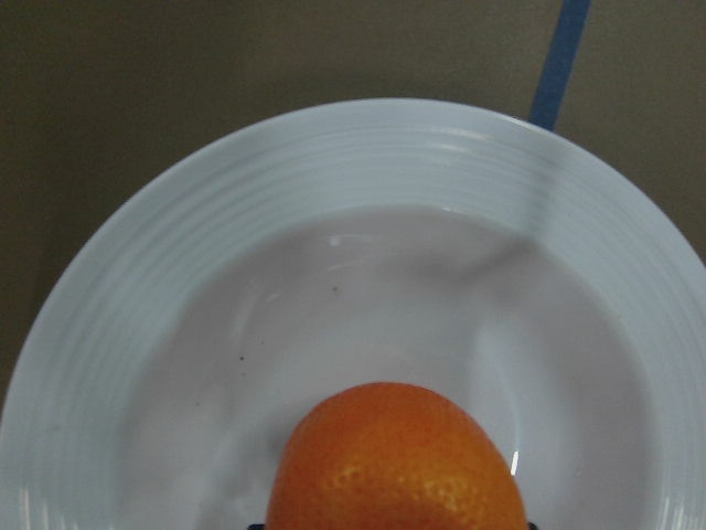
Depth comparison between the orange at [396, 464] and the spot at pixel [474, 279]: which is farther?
The spot at pixel [474, 279].
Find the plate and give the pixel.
[166, 331]
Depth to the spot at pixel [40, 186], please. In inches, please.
6.4in.
